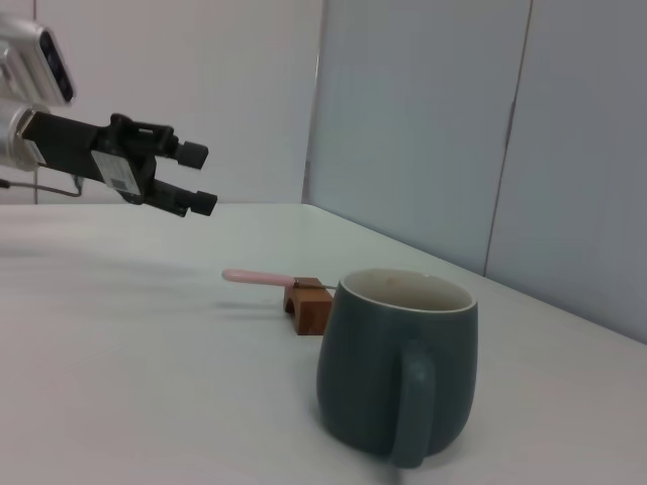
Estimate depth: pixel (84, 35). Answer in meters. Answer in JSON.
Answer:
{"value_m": 0.807}
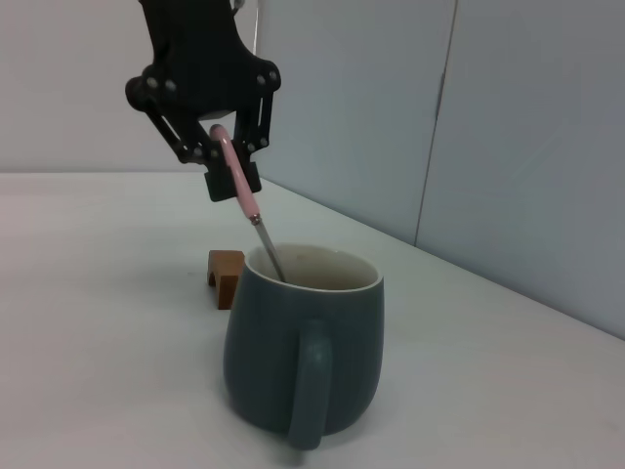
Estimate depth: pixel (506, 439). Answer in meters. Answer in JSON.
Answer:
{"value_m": 0.356}
